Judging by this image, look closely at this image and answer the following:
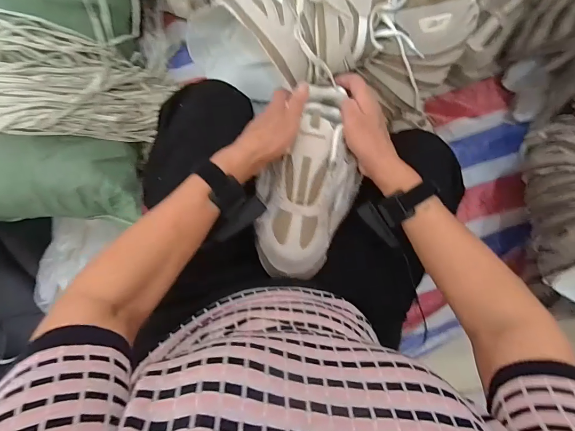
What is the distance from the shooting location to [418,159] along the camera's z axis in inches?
19.50

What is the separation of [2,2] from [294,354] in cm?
74.1

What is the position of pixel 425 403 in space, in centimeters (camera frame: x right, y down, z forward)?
(9.1, 12.4, 21.9)

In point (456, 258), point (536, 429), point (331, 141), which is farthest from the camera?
point (331, 141)

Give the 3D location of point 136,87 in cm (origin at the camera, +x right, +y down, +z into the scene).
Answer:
(-34.2, -28.9, 75.2)

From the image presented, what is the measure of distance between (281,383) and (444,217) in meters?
0.25

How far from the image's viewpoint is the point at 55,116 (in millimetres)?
610

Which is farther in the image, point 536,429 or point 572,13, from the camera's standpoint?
point 572,13

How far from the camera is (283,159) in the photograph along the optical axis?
42.1 cm

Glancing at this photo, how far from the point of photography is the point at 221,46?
524 mm

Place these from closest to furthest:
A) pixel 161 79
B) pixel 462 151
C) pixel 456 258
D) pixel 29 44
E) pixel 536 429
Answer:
pixel 536 429
pixel 456 258
pixel 29 44
pixel 462 151
pixel 161 79

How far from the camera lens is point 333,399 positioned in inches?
8.50

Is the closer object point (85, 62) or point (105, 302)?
point (105, 302)

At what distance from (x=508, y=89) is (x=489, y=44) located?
188 millimetres

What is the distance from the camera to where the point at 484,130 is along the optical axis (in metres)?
0.76

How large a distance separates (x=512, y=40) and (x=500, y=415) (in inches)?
25.82

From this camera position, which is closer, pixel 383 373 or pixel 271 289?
pixel 383 373

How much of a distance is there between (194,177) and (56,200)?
0.49 m

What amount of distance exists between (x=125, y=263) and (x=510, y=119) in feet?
2.70

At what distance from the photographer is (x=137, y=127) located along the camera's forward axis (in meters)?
0.74

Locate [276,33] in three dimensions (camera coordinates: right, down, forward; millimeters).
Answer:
(-14, -221, 402)

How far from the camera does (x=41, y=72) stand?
0.59 m

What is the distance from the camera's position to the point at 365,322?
42.4 cm
